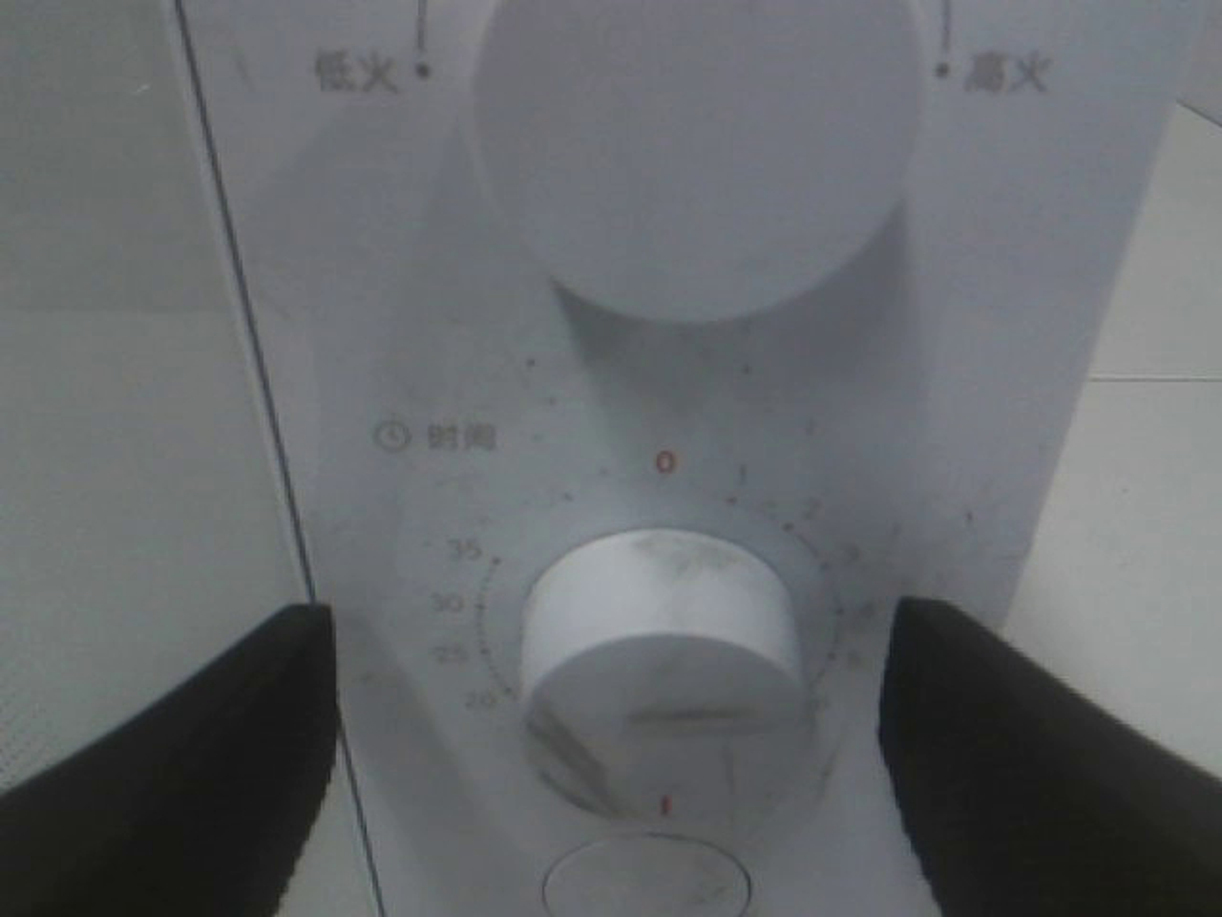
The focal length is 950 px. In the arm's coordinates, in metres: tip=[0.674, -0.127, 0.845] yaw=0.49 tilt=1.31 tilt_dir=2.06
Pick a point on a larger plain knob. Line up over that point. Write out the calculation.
Larger plain knob: pixel (699, 142)
Spot straight below the gripper: (613, 670)
Gap right in the picture ≈ 0.004 m
Gap up in the picture ≈ -0.005 m, after correcting for the viewing angle (in raw pixels, the point is above the landing spot)
Picture right, in the arm's axes = (cos(yaw), sin(yaw)) = (cos(0.49), sin(0.49)) = (0.882, 0.471)
Picture up, in the arm's axes = (-sin(yaw), cos(yaw)) = (-0.471, 0.882)
Move = gap right × picture right + gap up × picture up = 0.004 × (0.882, 0.471) + (-0.005) × (-0.471, 0.882) = (0.006, -0.003) m
Target = tip + move = (0.674, -0.127) + (0.006, -0.003) = (0.680, -0.130) m
Length of the move = √(0.006² + (-0.003)²) = 0.007 m
Lined up already (within 0.02 m)? 0.007 < 0.02, so yes
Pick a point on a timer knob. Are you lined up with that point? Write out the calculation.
Timer knob: pixel (659, 658)
Spot straight below the gripper: (613, 670)
Gap right in the picture ≈ 0.005 m
Gap up in the picture ≈ -0.006 m
Picture right, in the arm's axes = (cos(yaw), sin(yaw)) = (cos(0.49), sin(0.49)) = (0.882, 0.471)
Picture up, in the arm's axes = (-sin(yaw), cos(yaw)) = (-0.471, 0.882)
Move = gap right × picture right + gap up × picture up = 0.005 × (0.882, 0.471) + (-0.006) × (-0.471, 0.882) = (0.007, -0.003) m
Target = tip + move = (0.674, -0.127) + (0.007, -0.003) = (0.681, -0.130) m
Length of the move = √(0.007² + (-0.003)²) = 0.008 m
Lined up (within 0.02 m)? 0.008 < 0.02, so yes
